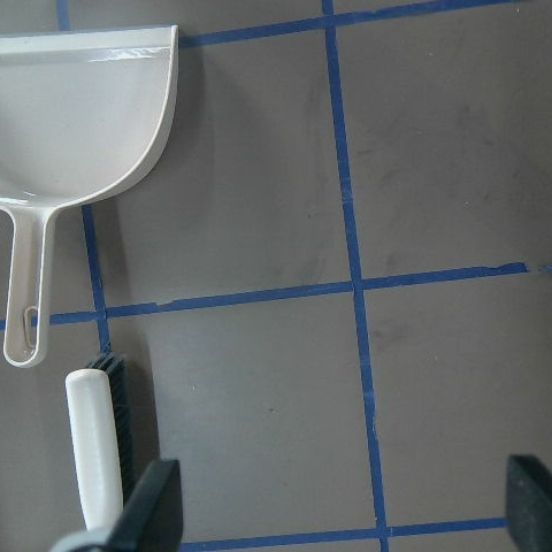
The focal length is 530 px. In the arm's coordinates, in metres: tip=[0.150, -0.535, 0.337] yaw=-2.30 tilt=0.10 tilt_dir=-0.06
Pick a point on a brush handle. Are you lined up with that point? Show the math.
Brush handle: pixel (87, 385)
Going straight down, the gripper lands at: (339, 333)
Offset right in the picture ≈ -0.216 m
Offset up in the picture ≈ -0.036 m
Picture right, in the arm's axes = (cos(yaw), sin(yaw)) = (cos(-2.30), sin(-2.30)) = (-0.666, -0.746)
Picture up, in the arm's axes = (-sin(yaw), cos(yaw)) = (0.746, -0.666)
Move = offset right × picture right + offset up × picture up = -0.216 × (-0.666, -0.746) + (-0.036) × (0.746, -0.666) = (0.117, 0.185) m
Target = tip + move = (0.150, -0.535) + (0.117, 0.185) = (0.267, -0.350) m
Distance to move = √(0.117² + 0.185²) = 0.219 m
Lined up (within 0.02 m)? 0.219 ≥ 0.02, so no
